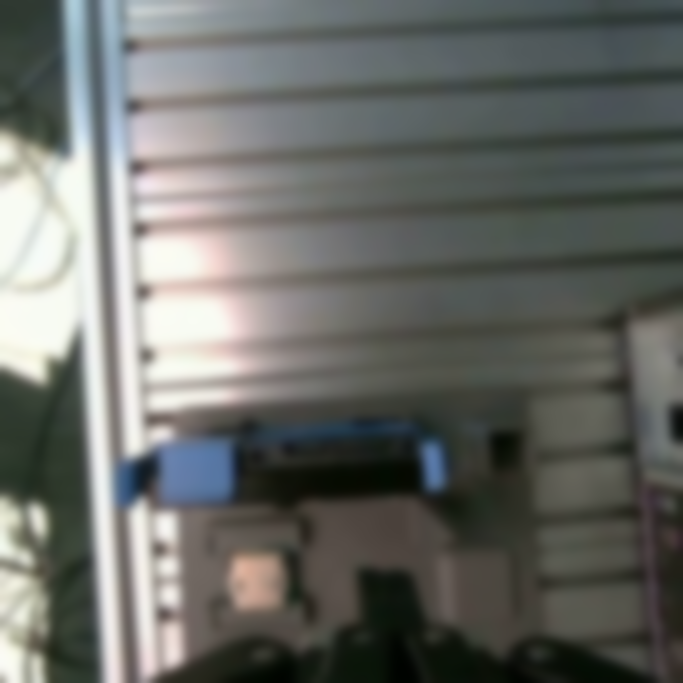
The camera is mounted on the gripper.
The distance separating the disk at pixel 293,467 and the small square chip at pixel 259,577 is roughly 16.0 cm.
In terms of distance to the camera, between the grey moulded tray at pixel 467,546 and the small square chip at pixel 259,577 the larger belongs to the small square chip.
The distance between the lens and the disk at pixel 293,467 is 21.6 cm.
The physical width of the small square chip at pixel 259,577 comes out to 3.6 cm.
